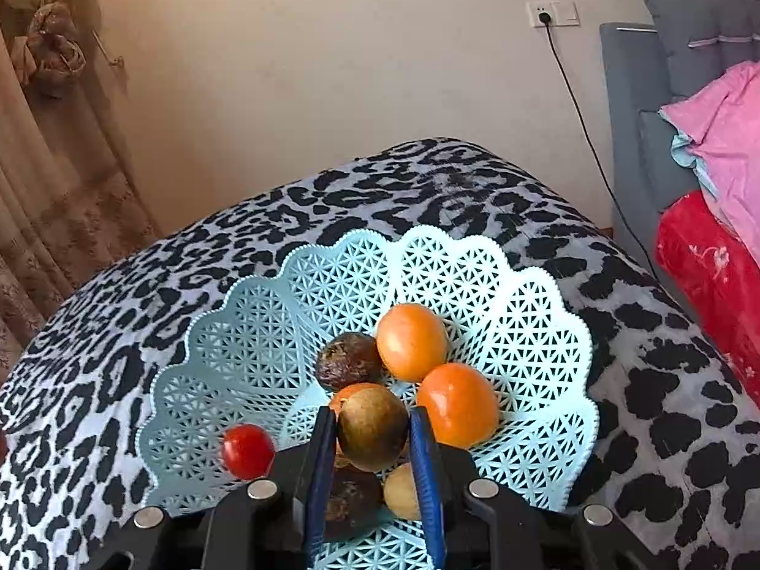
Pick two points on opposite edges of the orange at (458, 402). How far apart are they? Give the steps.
True size ≈ 3.9 cm
Edge pixels: (439, 366), (480, 442)
Size in pixels = √((480 - 439)² + (442 - 366)²) = 86 px
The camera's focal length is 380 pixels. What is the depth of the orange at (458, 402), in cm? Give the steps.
Distance = focal length × true size / size in pixels = 380 × 3.9 / 86 = 17.2 cm
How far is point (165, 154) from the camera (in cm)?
108.2
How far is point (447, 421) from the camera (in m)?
0.158
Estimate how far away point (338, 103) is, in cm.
100.7
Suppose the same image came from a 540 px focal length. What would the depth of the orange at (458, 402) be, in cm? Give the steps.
Distance = focal length × true size / size in pixels = 540 × 3.9 / 86 = 24.5 cm
